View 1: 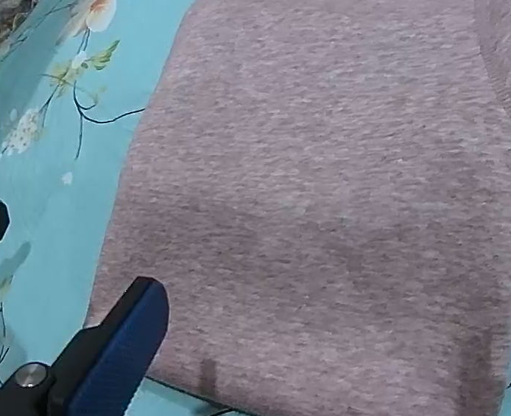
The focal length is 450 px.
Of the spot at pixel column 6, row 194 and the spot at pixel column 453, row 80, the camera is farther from the spot at pixel column 6, row 194.
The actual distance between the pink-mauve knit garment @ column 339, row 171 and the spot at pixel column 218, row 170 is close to 6.0 cm.
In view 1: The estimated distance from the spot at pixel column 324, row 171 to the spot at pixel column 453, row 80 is 6.8 cm.
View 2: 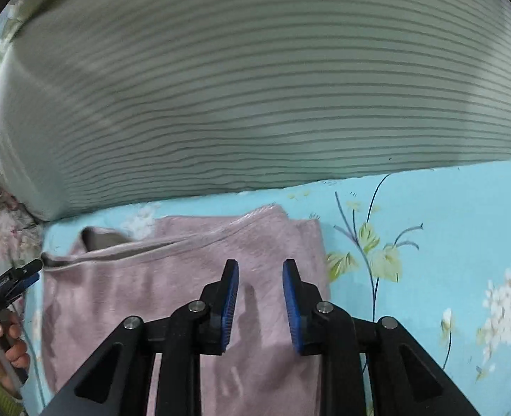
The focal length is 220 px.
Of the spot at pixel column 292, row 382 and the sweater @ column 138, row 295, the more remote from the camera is the sweater @ column 138, row 295.
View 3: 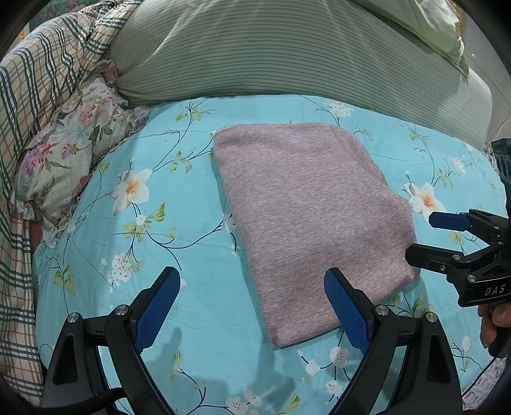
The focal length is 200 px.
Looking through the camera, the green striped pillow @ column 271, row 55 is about 32.6 cm away.
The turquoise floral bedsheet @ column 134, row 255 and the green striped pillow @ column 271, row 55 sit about 47.1 cm from each other.
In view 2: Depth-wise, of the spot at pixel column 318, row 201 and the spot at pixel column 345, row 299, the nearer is the spot at pixel column 345, row 299.
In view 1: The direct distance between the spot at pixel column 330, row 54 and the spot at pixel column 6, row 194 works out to 30.8 cm.
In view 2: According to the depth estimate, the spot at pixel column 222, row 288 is 9.1 cm from the camera.
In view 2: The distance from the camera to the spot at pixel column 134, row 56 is 10.2 cm.
